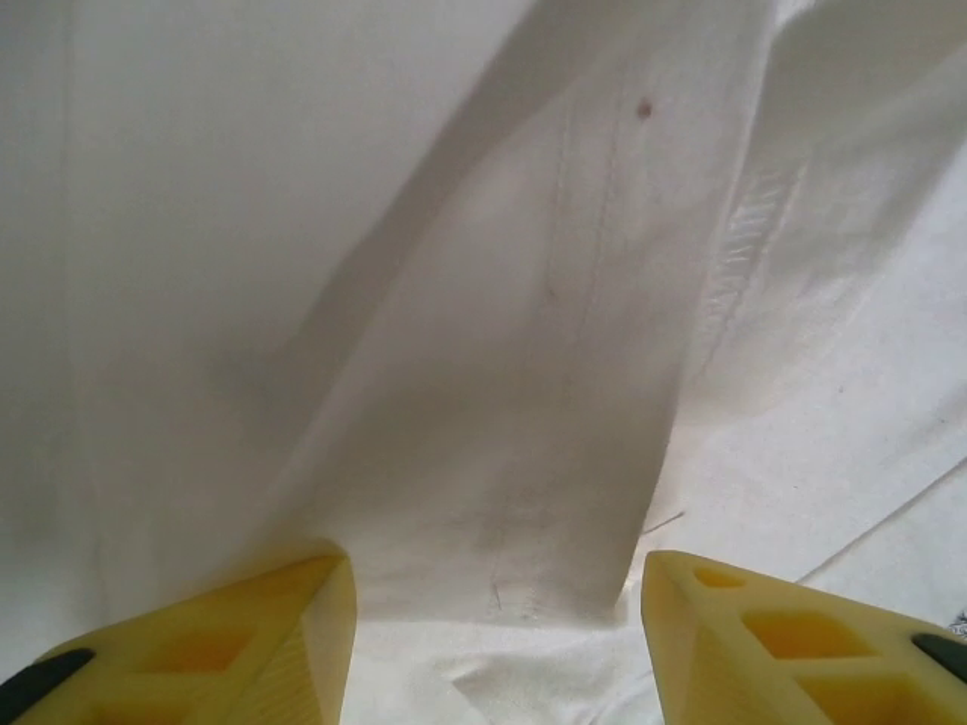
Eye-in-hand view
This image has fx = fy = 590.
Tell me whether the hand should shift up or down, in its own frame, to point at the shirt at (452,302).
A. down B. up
B
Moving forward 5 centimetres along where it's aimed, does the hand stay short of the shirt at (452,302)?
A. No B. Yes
A
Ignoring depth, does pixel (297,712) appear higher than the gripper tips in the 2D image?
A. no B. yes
A
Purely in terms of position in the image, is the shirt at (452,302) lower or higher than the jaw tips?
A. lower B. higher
B
